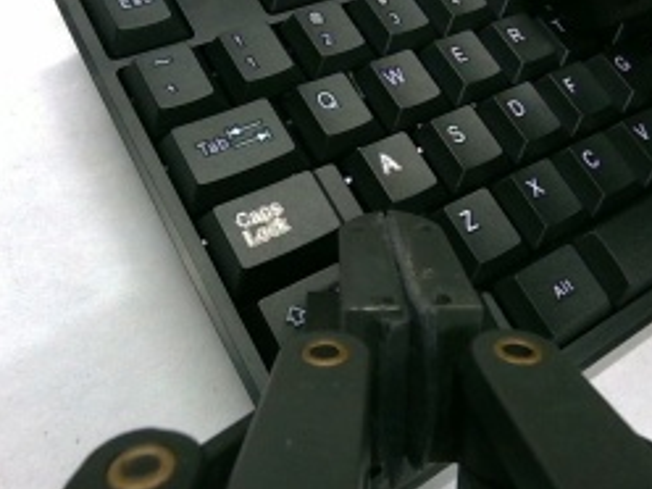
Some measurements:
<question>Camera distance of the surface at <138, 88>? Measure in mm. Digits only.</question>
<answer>119</answer>
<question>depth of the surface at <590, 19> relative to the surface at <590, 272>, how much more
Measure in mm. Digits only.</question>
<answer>24</answer>
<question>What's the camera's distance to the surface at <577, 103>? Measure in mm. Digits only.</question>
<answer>137</answer>
